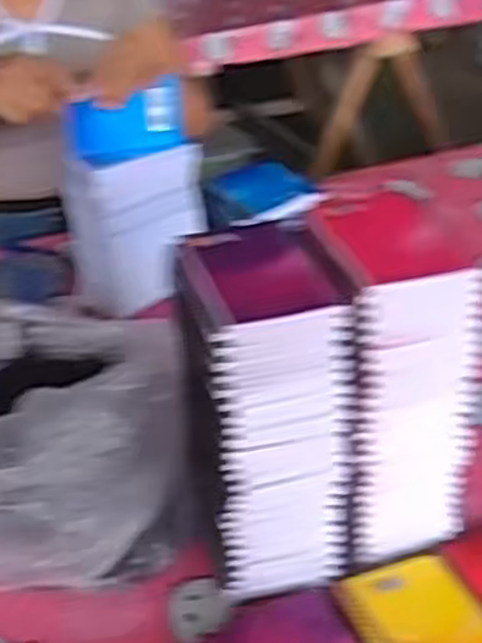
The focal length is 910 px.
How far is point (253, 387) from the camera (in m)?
0.645
